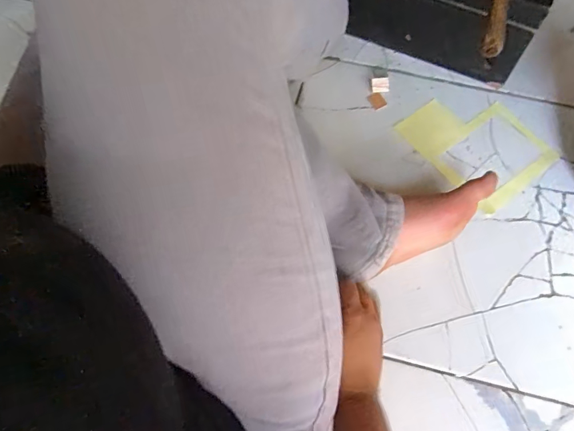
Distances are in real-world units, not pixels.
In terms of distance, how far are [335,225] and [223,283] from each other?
253 millimetres

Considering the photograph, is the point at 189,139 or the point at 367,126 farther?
the point at 367,126

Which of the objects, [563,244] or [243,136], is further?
[563,244]

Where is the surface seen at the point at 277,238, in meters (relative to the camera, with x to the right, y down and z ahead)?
(-0.005, 0.013, 0.243)

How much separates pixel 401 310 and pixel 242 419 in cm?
27.9

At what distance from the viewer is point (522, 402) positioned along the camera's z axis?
0.436 meters

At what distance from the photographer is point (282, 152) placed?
25.2 centimetres

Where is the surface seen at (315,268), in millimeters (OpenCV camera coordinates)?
(18, 34, 268)

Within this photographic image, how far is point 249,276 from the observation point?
232 millimetres

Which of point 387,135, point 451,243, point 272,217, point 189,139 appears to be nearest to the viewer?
point 189,139

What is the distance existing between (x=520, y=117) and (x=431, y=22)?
18.1 cm

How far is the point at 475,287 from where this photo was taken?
49.2 cm

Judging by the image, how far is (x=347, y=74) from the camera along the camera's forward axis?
629 millimetres

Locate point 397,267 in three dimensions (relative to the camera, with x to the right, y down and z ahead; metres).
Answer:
(0.130, 0.061, 0.496)

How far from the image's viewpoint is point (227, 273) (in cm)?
22.9

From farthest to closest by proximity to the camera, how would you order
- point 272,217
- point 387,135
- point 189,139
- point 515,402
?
1. point 387,135
2. point 515,402
3. point 272,217
4. point 189,139

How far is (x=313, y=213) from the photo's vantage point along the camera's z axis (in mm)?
279

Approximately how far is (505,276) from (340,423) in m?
0.283

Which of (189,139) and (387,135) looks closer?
(189,139)

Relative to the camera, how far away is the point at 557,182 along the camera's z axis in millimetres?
544

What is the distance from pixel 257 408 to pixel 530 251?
41.3 cm

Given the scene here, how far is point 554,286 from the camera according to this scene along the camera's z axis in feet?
1.597

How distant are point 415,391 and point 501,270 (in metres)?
0.180
